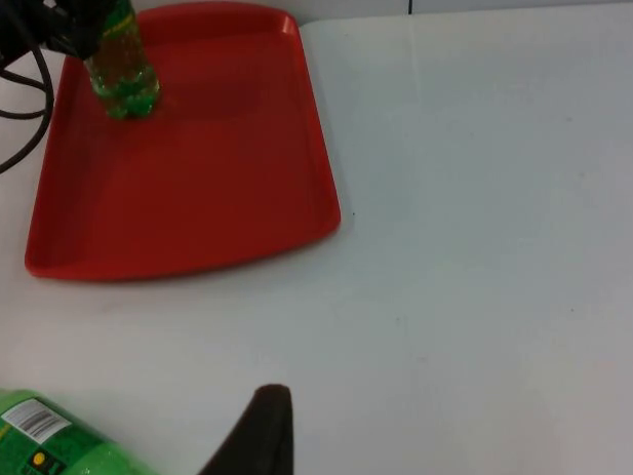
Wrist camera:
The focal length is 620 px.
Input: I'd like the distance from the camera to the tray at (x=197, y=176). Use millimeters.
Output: ~570 mm
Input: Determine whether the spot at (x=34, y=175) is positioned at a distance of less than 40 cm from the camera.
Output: nope
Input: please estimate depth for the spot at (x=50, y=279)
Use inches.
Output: ~19.8 in
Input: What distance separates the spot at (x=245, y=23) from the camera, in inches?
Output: ~27.9 in
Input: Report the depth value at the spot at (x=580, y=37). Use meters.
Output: ~0.674 m
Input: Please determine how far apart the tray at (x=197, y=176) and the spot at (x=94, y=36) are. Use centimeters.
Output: ~14.2 cm
